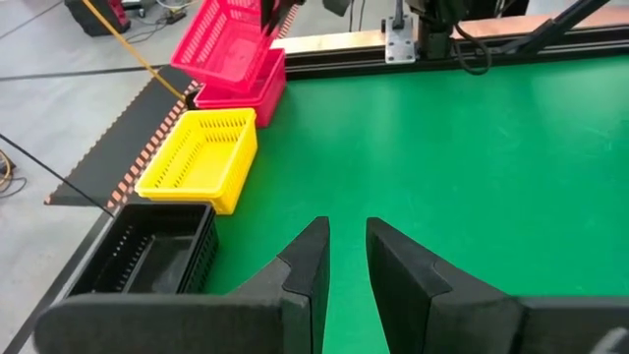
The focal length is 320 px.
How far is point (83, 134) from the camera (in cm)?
214.8
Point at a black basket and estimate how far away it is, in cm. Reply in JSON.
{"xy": [153, 255], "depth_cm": 37.8}
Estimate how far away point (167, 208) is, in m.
0.358
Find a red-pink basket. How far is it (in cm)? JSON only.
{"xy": [223, 47], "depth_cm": 52.0}
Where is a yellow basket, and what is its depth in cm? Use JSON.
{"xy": [198, 170], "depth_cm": 46.1}
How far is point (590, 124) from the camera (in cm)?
40.7
